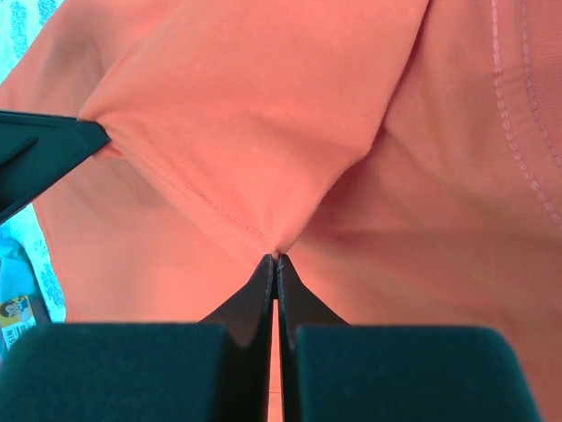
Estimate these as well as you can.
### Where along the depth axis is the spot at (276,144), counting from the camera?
about 16.2cm

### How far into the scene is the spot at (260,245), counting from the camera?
about 15.7cm

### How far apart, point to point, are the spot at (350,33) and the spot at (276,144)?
about 5.4cm

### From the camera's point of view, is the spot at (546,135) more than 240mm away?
nope

